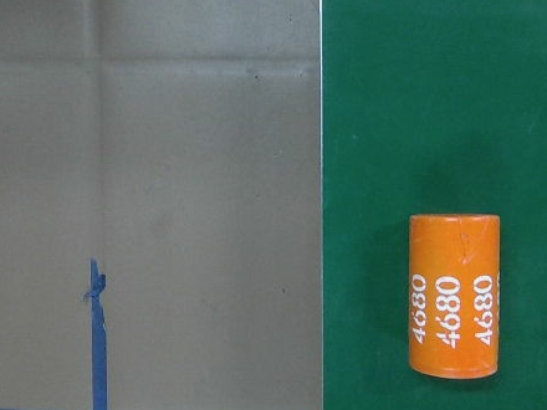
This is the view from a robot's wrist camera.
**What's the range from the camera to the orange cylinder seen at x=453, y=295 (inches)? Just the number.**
11.0

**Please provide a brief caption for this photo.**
Printed cylinder on a two-toned surface

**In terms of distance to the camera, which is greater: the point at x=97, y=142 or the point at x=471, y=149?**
point at x=97, y=142

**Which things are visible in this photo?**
An orange cylinder with white numbers, a green surface, a greyish-brown panel and a strip of blue material are visible.

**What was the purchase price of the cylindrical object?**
The photo does not show its price.

